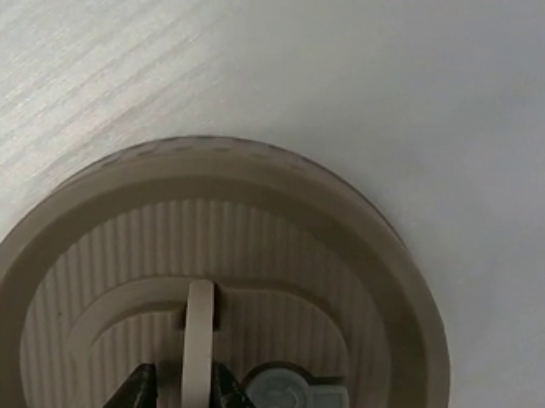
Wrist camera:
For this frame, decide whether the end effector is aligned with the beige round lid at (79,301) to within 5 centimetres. yes
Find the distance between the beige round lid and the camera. 15.0 centimetres
